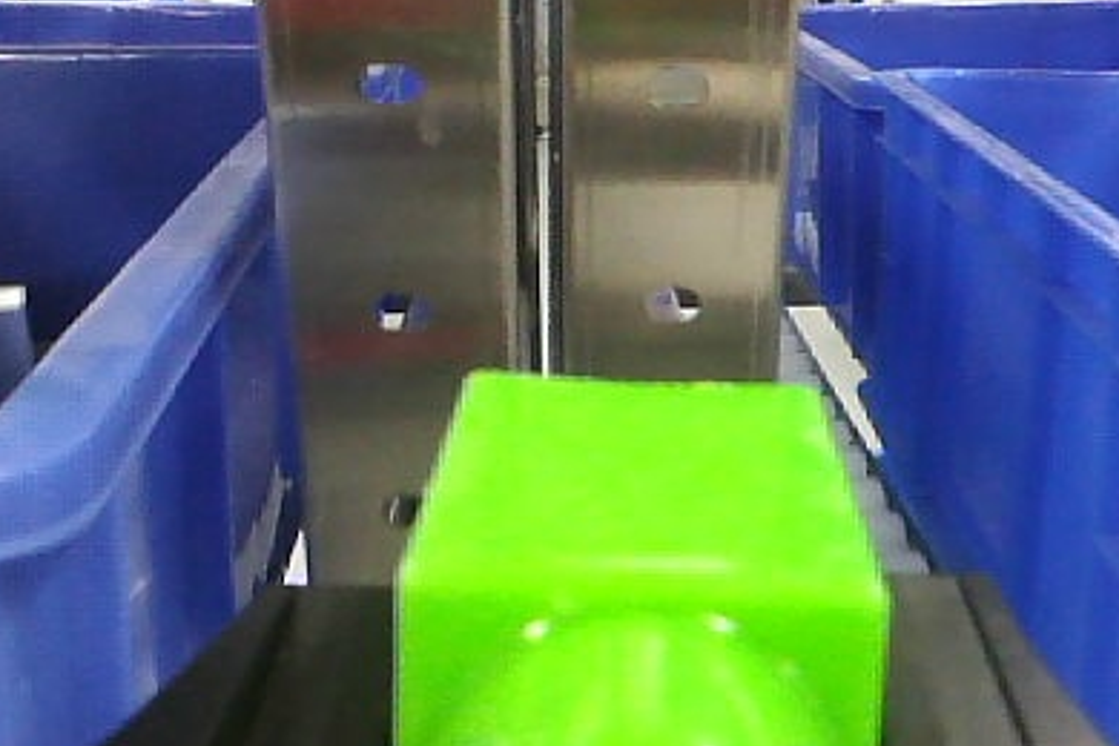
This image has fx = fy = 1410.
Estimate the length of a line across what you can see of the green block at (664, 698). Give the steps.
Physical size ≈ 3.0 cm
Endpoints: (396, 696), (881, 700)
Size in the image = √((881 - 396)² + (700 - 696)²) = 485 px
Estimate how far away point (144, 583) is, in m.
0.254
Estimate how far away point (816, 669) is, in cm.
8.7
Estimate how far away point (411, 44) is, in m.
0.264
